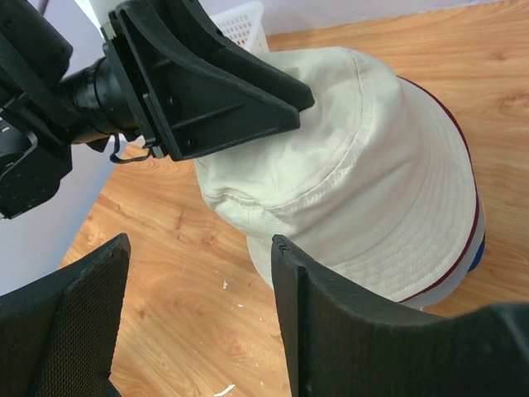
Estimate the straight-line distance from the gripper tips to the beige hat.
[1] 22 cm
[2] 12 cm
2
